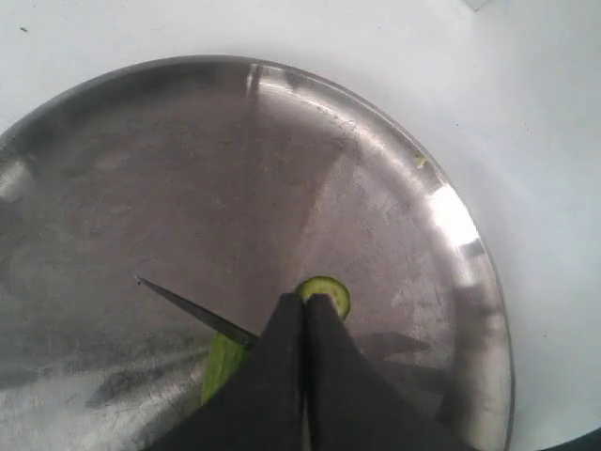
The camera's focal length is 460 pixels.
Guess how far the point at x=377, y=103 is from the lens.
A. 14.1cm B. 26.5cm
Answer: B
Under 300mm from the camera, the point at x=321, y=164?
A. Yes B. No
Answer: A
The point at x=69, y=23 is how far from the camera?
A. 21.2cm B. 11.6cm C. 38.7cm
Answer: A
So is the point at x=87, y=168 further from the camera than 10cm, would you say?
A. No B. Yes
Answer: B
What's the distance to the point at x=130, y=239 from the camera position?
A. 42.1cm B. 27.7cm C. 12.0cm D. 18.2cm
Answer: D
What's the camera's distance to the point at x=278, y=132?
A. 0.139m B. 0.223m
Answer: B
